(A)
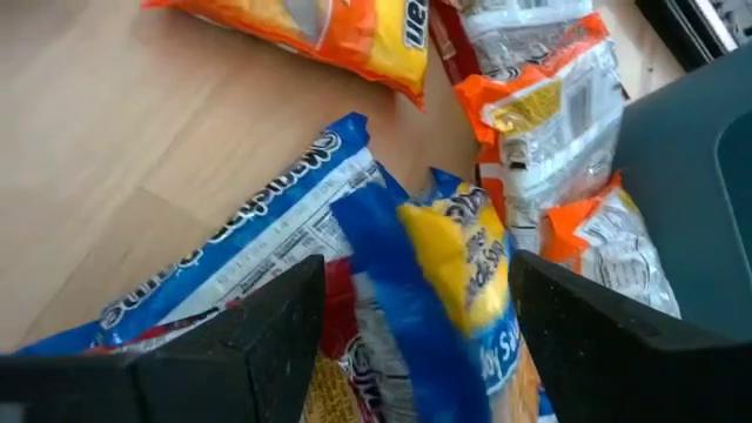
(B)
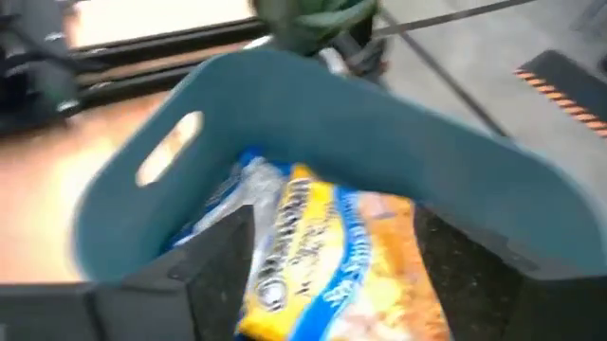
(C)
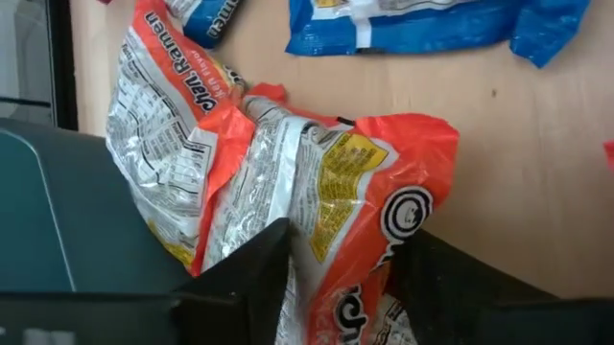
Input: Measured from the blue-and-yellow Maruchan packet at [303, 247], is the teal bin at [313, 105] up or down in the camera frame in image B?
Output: Up.
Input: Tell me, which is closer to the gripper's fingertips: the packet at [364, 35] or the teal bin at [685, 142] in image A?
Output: The packet.
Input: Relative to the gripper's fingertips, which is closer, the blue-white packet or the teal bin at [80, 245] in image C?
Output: The blue-white packet.
